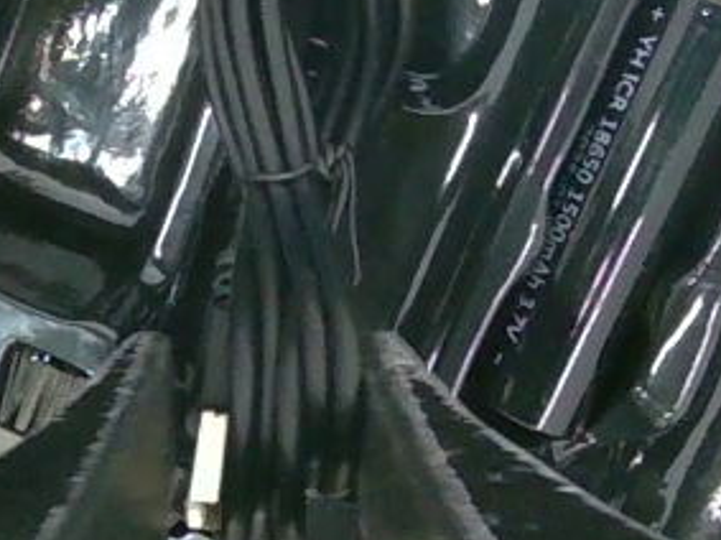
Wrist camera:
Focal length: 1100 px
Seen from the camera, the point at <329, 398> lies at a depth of 14.6 cm.
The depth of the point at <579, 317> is 15.9 cm.
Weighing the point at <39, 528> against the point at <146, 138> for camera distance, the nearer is the point at <39, 528>.
